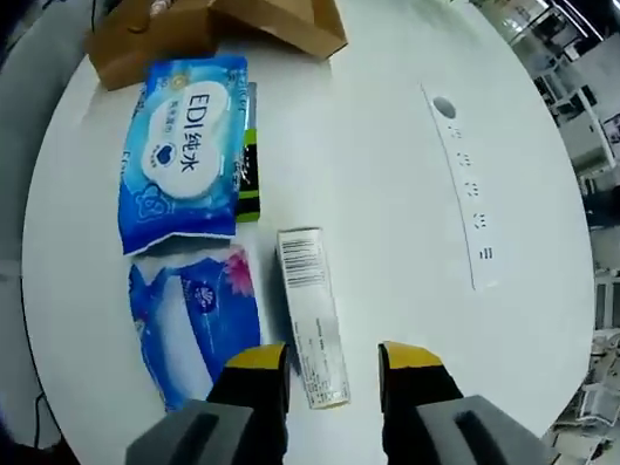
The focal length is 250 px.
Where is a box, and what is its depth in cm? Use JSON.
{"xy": [302, 258], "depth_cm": 14.4}
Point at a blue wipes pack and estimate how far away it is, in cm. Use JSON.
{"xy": [185, 136], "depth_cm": 16.0}
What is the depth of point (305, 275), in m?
0.142
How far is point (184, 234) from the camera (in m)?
0.146
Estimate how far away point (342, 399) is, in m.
0.134
